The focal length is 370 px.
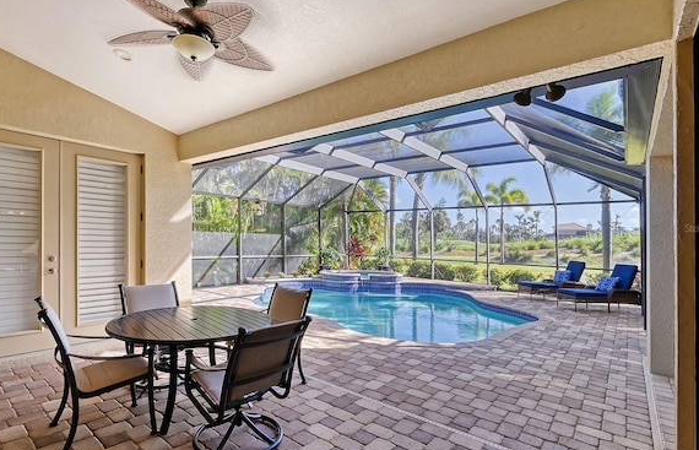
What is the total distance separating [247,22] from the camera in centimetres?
246

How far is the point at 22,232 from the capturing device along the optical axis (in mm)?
4263

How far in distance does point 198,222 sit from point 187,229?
5.32 meters

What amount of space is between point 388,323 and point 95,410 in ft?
18.5

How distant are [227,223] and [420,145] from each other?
644 cm

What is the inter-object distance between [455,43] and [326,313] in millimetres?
7206

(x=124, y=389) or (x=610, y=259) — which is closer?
(x=124, y=389)

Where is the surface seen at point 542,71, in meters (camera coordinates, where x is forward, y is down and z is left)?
(2.64, -1.07, -1.35)

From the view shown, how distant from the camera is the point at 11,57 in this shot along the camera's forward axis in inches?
160

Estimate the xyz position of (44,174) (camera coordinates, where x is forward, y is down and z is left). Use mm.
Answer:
(4411, -613, 3731)

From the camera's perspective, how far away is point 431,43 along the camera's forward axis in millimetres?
3092

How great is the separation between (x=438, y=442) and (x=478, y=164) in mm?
8905

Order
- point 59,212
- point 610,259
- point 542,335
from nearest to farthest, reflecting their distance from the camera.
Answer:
1. point 59,212
2. point 542,335
3. point 610,259

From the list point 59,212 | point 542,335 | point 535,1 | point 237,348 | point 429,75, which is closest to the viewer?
point 237,348

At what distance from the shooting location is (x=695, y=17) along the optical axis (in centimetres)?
184

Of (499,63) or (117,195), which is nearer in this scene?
(499,63)

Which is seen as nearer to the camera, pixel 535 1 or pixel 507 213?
pixel 535 1

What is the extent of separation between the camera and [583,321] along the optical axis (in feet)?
22.3

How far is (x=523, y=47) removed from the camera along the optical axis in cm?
270

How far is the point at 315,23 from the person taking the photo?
2948mm

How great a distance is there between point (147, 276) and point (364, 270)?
358 inches

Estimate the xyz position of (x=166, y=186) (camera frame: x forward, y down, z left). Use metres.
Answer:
(5.53, -0.57, 2.79)

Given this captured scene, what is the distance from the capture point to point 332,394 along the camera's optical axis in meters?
3.51
